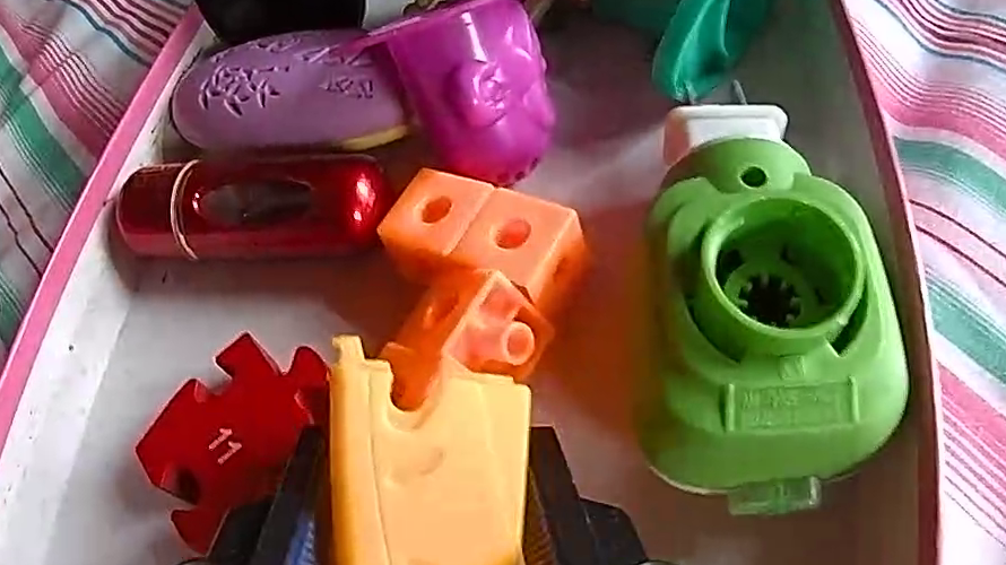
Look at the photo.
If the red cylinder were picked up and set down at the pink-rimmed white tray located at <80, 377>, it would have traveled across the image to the left.
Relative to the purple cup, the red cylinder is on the left in the image.
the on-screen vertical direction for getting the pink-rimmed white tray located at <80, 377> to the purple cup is up
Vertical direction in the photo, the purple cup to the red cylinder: down.
